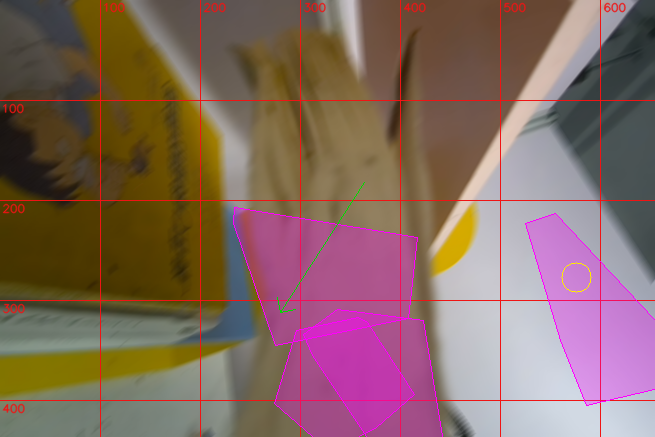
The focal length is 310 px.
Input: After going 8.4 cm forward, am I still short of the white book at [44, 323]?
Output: no
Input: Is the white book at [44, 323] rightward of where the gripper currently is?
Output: no
